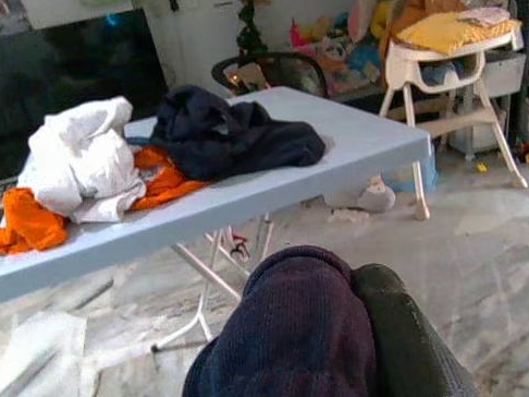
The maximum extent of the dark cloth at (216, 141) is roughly 30.4 cm.
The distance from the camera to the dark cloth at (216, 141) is 75.3 cm.
